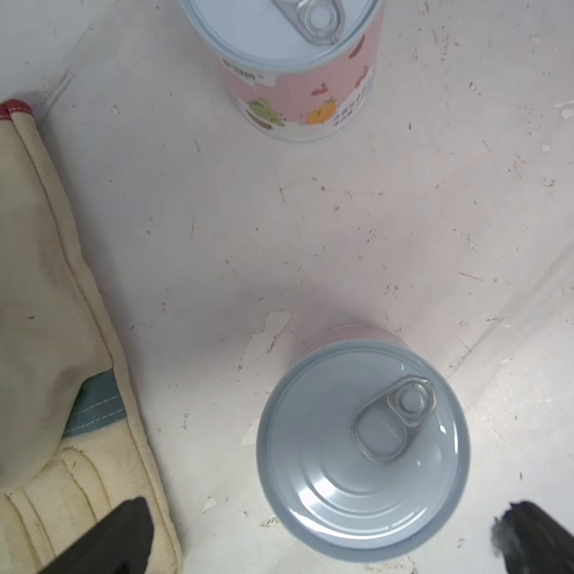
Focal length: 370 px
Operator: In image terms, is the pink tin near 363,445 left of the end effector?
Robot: No
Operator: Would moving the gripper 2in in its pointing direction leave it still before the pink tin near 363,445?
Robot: No
